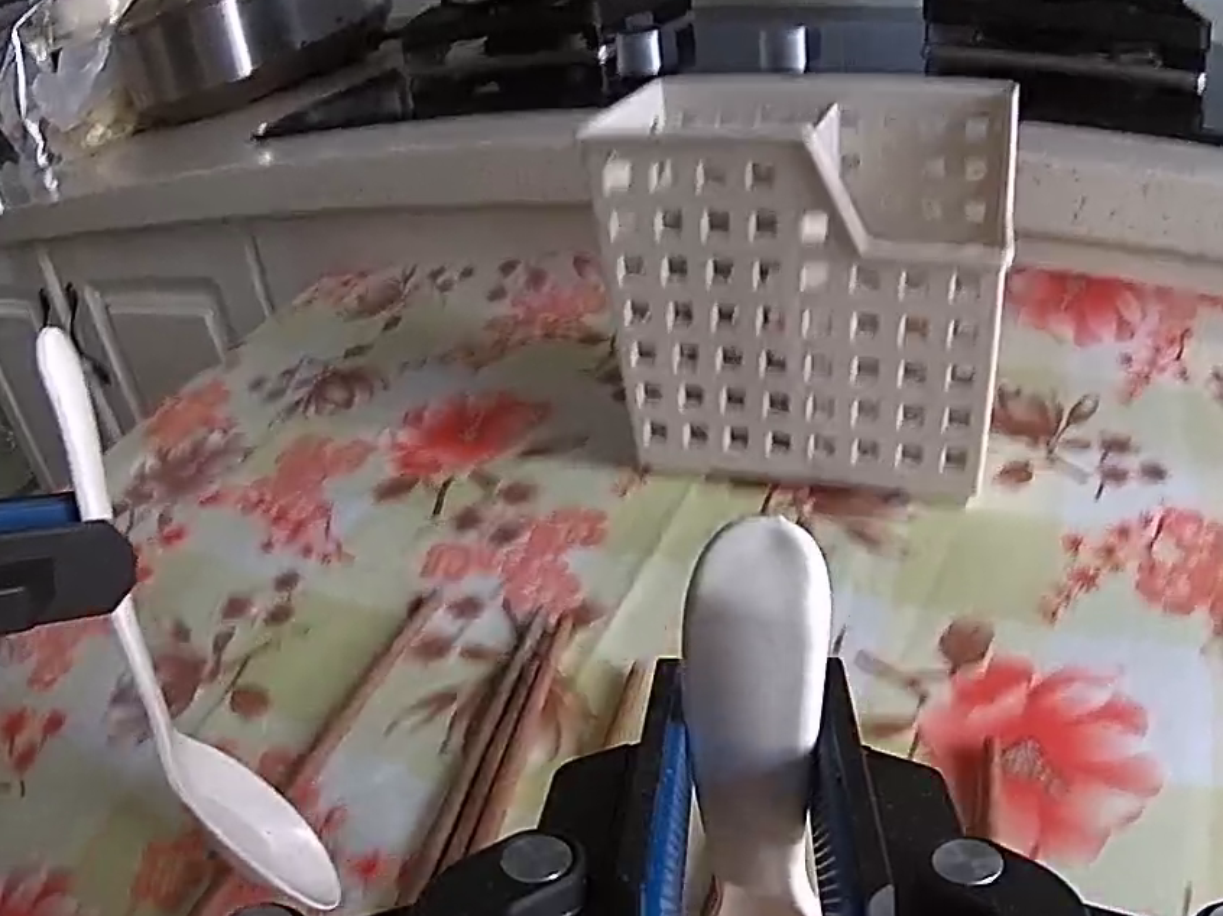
[INFO] the basket width estimate: 141 mm
[INFO] more remote of the wide white spoon near (256, 827) and the basket: the basket
